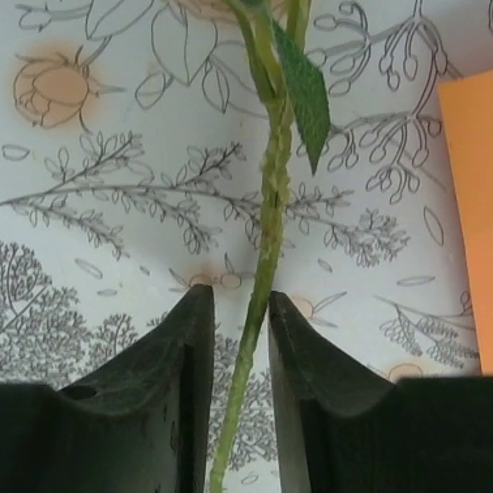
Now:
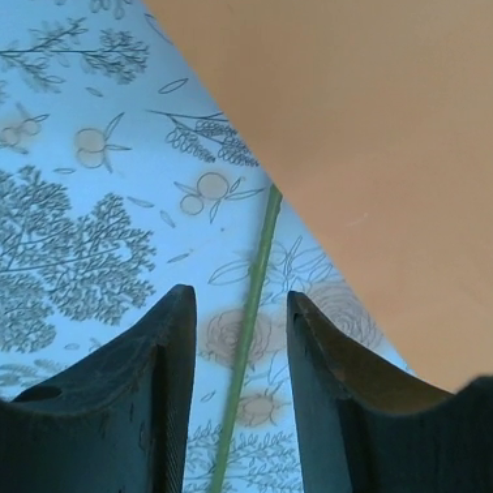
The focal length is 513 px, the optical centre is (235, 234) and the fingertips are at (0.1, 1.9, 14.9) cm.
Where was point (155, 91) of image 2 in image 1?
[394, 281]
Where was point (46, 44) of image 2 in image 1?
[293, 206]
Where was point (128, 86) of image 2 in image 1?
[366, 269]
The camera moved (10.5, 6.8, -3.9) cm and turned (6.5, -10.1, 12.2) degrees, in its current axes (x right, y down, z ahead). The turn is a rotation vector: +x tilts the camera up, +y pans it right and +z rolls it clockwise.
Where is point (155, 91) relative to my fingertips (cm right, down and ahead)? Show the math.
Same point in image 1: (394, 281)
Lens distortion: small
Corrected for the turn = (394, 281) rotated by (-6.5, 10.1, -12.2) degrees = (516, 298)
Parallax in x = 516 − 155 = 361 px
Pixels from centre = 516 − 235 = 281 px
Depth = (focal length × move right − pixels from centre × move ahead) / parallax = (513 × 10.5 − 281 × (-3.9)) / 361 = (5386.5 − (-1095.9)) / 361 = 6482.4 / 361 = 18.0 cm
Right of the camera = (x − centre x) × depth / focal length = (155 − 235) × 18.0 / 513 = -2.8 cm
Down from the camera = (y − centre y) × depth / focal length = (91 − 234) × 18.0 / 513 = -5.0 cm
Offset = (right, down, depth) − fingertips = (-2.8, -5.0, 18.0) − (0.1, 1.9, 14.9) = (-2.9, -6.9, 3.1) cm
If I closed now, would that point be between the fingertips? no
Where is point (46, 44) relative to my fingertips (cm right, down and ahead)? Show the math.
Same point in image 1: (293, 206)
Lens distortion: small
Corrected for the turn = (293, 206) rotated by (-6.5, 10.1, -12.2) degrees = (385, 242)
Parallax in x = 385 − 46 = 339 px
Pixels from centre = 385 − 235 = 150 px
Depth = (focal length × move right − pixels from centre × move ahead) / parallax = (513 × 10.5 − 150 × (-3.9)) / 339 = (5386.5 − (-585)) / 339 = 5971.5 / 339 = 17.6 cm
Right of the camera = (x − centre x) × depth / focal length = (46 − 235) × 17.6 / 513 = -6.5 cm
Down from the camera = (y − centre y) × depth / focal length = (44 − 234) × 17.6 / 513 = -6.5 cm
Offset = (right, down, depth) − fingertips = (-6.5, -6.5, 17.6) − (0.1, 1.9, 14.9) = (-6.6, -8.4, 2.7) cm
If I closed now, would that point be between the fingertips? no
